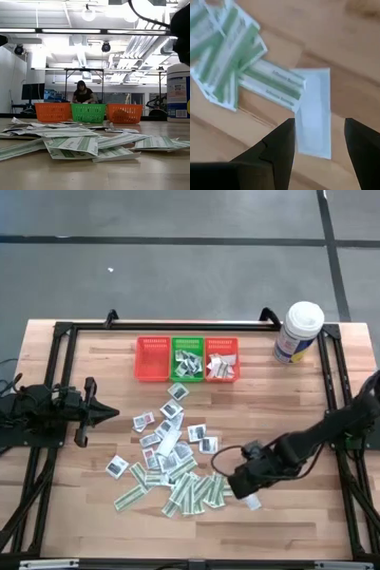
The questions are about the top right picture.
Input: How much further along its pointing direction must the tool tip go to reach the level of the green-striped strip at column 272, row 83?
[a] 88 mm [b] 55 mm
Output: [b] 55 mm
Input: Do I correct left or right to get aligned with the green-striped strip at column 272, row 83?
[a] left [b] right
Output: [a] left
